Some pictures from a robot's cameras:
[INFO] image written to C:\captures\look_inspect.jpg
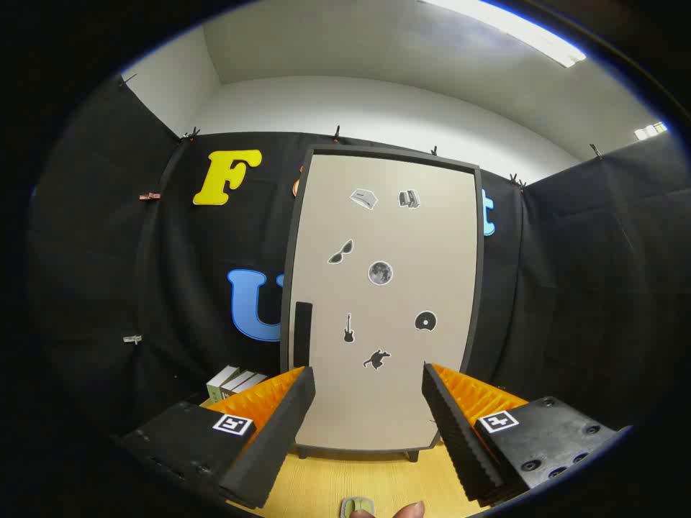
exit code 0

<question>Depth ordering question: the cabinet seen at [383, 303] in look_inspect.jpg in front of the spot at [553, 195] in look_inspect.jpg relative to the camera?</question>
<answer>yes</answer>
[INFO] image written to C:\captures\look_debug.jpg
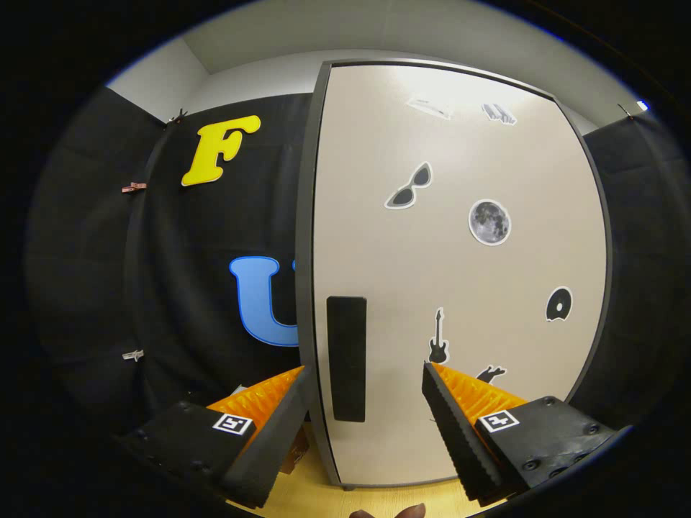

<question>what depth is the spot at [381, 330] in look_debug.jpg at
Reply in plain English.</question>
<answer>The spot at [381, 330] in look_debug.jpg sits about 192 mm away.</answer>
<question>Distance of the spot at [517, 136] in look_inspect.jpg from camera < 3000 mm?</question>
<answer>yes</answer>
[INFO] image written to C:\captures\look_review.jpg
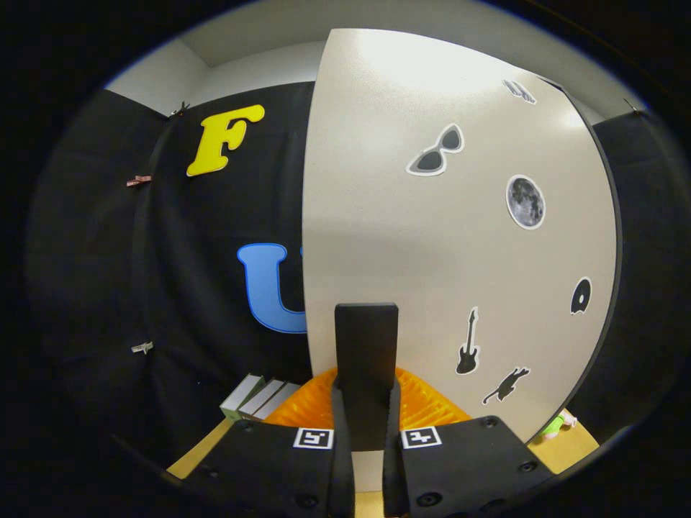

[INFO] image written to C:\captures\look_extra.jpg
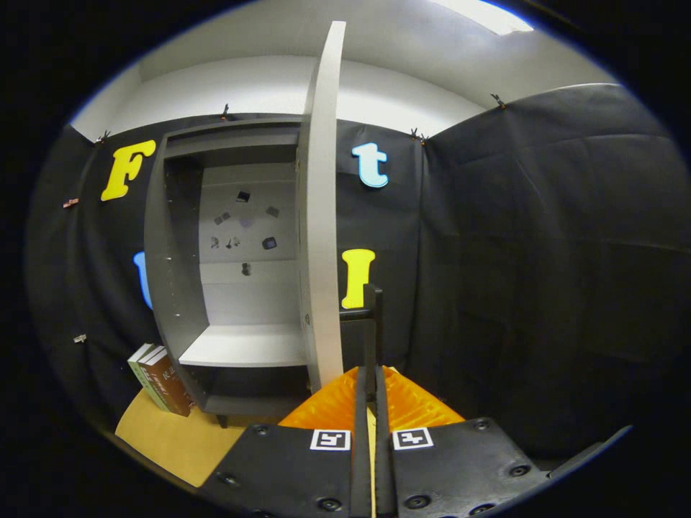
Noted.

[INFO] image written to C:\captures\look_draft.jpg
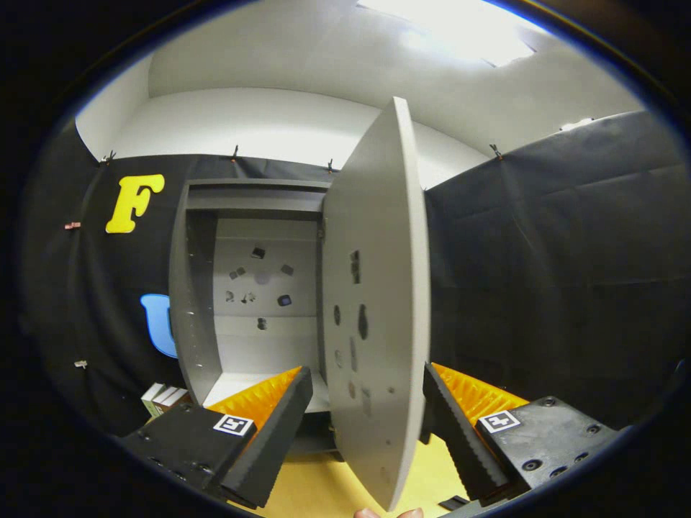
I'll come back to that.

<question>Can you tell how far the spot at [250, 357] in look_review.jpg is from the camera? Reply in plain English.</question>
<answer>The camera is 667 mm from the spot at [250, 357] in look_review.jpg.</answer>
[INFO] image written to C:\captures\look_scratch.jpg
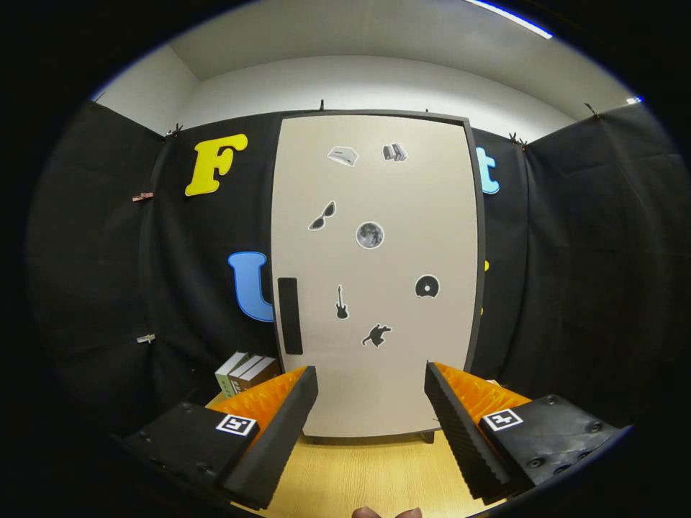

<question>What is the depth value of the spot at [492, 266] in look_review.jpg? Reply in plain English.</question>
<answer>I'd say 155 mm.</answer>
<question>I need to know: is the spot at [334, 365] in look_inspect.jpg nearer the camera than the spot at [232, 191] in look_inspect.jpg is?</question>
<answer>yes</answer>
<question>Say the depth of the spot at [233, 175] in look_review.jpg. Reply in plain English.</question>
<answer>Depth: 643 mm.</answer>
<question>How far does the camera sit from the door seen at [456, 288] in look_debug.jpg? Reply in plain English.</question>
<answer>Depth: 185 mm.</answer>
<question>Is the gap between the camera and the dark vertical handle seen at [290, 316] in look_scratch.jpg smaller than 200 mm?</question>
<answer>no</answer>
